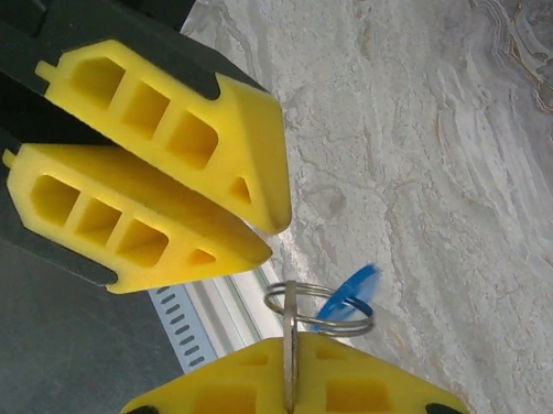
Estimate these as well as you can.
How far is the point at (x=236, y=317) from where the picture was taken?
39.8 centimetres.
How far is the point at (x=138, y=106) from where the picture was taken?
9.6 centimetres.
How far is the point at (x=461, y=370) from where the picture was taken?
32.8 centimetres.
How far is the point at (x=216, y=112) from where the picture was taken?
9.4 centimetres.
